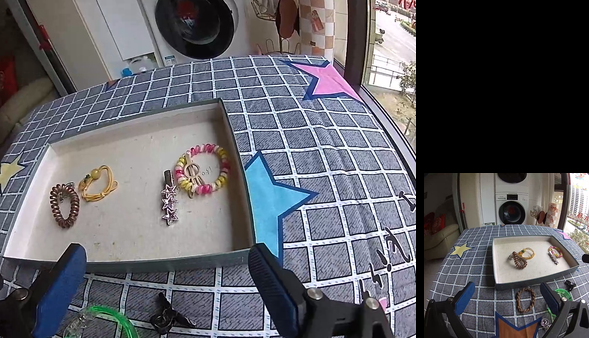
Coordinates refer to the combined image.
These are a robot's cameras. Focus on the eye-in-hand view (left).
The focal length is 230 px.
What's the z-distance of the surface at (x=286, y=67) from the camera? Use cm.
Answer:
about 41.2 centimetres
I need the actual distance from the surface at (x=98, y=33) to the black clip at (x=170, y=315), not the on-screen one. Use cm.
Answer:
about 141.8 centimetres
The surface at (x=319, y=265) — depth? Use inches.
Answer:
about 6.9 inches
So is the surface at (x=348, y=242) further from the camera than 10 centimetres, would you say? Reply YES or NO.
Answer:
YES
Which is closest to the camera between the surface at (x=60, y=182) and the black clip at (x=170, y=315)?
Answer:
the black clip at (x=170, y=315)
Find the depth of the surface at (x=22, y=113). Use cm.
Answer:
about 88.8 centimetres
